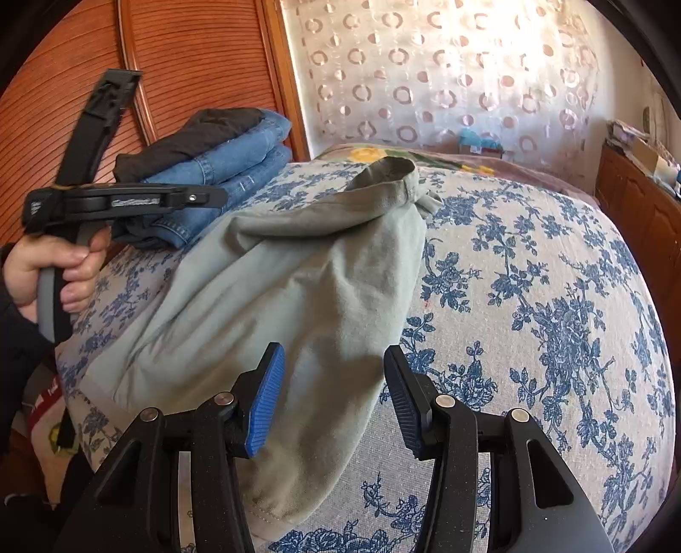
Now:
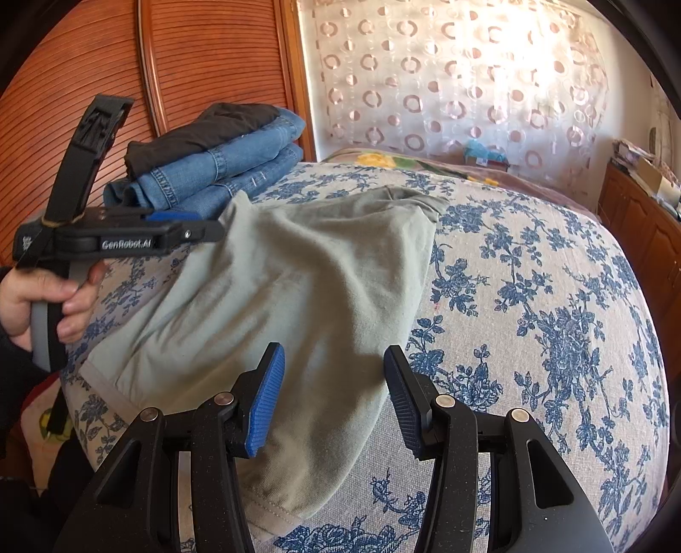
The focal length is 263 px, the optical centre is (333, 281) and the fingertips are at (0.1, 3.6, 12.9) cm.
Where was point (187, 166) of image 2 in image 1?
[174, 175]
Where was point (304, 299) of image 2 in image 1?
[293, 304]
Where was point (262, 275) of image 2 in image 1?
[251, 282]
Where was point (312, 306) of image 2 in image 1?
[300, 312]
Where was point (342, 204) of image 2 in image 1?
[332, 204]
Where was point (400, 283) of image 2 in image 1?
[393, 284]
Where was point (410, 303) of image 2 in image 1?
[402, 303]
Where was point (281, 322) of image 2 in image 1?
[268, 328]
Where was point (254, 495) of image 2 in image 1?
[244, 502]
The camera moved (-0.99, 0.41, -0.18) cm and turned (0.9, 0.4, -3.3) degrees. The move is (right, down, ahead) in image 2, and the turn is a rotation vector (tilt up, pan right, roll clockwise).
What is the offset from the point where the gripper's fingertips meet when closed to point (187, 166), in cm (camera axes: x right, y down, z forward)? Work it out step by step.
In image 1: (174, 175)
Lens distortion: too large to triangulate
Depth by eye ≈ 24.3 cm
Right of the camera ≈ -16.5 cm
Down from the camera ≈ -13.1 cm
From the fingertips = (right, down, depth) - fingertips = (-16.5, -13.1, 24.3) - (0.1, 3.6, 12.9) = (-16.6, -16.7, 11.4) cm
Between the fingers? no
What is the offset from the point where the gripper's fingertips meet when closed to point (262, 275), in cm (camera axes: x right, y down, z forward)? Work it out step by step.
In image 1: (251, 282)
Lens distortion: too large to triangulate
Depth by eye ≈ 18.5 cm
Right of the camera = (x - centre x) × depth / focal length = (262 - 333) × 18.5 / 263 = -5.0 cm
Down from the camera = (y - centre y) × depth / focal length = (275 - 281) × 18.5 / 263 = -0.4 cm
From the fingertips = (right, down, depth) - fingertips = (-5.0, -0.4, 18.5) - (0.1, 3.6, 12.9) = (-5.1, -4.0, 5.6) cm
Between the fingers? no
